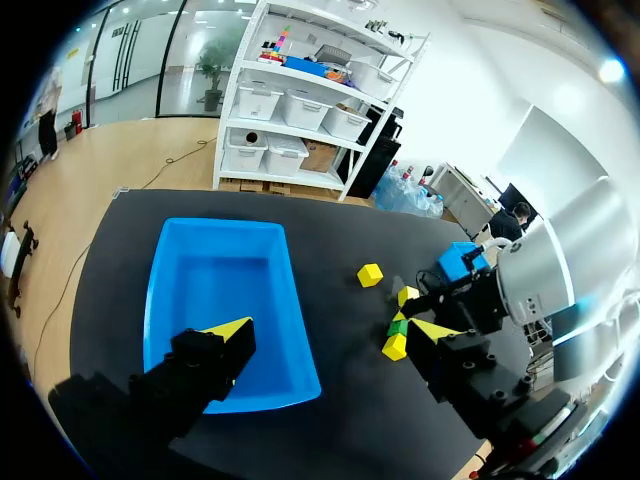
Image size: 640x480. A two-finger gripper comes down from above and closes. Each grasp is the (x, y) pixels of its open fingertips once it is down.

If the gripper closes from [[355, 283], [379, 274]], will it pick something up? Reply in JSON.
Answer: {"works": true}

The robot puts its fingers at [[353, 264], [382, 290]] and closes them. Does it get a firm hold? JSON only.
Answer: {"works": false, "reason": "blocked"}

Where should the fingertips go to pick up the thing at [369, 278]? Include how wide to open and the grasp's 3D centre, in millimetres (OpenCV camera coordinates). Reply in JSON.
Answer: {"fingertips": [[357, 266], [367, 290]], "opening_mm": 52, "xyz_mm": [59, 61, 376]}

